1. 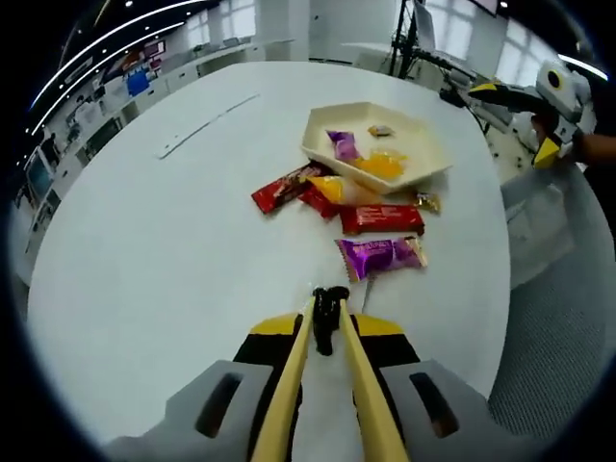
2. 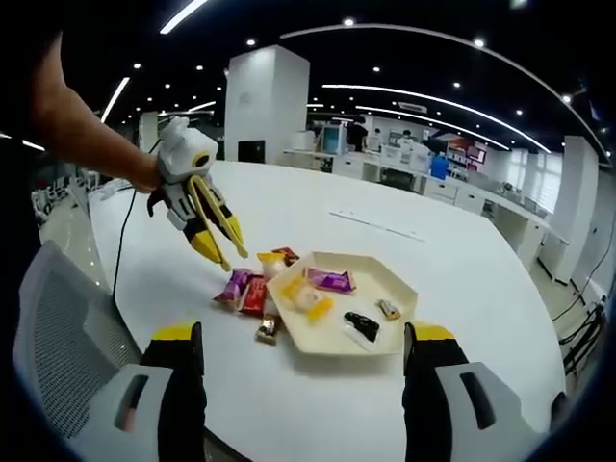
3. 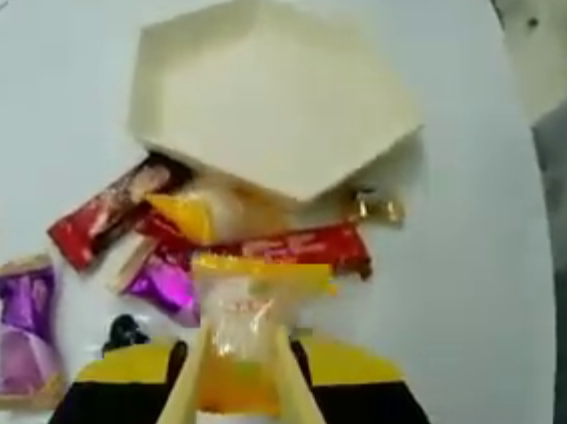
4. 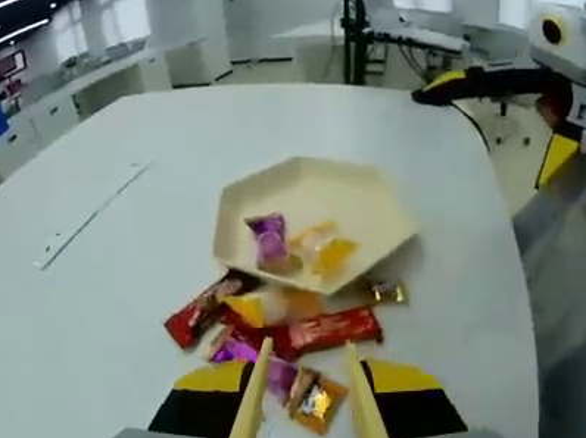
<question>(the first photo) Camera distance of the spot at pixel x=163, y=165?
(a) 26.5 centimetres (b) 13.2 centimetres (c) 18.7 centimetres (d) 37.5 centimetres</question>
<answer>(a) 26.5 centimetres</answer>
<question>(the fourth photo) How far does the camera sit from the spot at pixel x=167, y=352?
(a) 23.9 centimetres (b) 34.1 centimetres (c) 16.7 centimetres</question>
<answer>(a) 23.9 centimetres</answer>
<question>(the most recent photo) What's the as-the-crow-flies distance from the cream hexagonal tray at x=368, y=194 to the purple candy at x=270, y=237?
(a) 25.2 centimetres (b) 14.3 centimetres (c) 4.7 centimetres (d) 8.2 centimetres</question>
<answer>(b) 14.3 centimetres</answer>
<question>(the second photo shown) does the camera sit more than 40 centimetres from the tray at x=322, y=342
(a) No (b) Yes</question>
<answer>(a) No</answer>
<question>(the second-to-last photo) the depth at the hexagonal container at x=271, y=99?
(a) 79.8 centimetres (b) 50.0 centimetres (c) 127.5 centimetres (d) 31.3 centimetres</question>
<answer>(d) 31.3 centimetres</answer>
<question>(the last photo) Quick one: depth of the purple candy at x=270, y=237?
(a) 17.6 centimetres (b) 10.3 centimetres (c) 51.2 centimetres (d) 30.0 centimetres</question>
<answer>(d) 30.0 centimetres</answer>
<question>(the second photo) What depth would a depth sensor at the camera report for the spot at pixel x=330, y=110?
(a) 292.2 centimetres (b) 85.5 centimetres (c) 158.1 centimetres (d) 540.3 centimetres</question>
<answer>(d) 540.3 centimetres</answer>
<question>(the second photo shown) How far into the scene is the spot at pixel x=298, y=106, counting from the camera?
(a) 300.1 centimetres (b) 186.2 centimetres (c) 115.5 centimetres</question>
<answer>(a) 300.1 centimetres</answer>
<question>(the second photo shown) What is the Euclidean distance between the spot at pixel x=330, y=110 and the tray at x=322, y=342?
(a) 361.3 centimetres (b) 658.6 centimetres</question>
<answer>(b) 658.6 centimetres</answer>
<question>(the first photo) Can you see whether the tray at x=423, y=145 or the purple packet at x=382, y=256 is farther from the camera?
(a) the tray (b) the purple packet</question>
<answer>(a) the tray</answer>
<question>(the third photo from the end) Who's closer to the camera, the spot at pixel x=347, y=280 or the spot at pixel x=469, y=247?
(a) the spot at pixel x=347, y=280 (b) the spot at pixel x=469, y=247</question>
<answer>(a) the spot at pixel x=347, y=280</answer>
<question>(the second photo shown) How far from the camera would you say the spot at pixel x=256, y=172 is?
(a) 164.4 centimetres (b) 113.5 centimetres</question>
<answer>(b) 113.5 centimetres</answer>
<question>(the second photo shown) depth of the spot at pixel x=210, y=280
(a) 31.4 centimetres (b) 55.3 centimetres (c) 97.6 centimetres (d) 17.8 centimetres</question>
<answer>(a) 31.4 centimetres</answer>
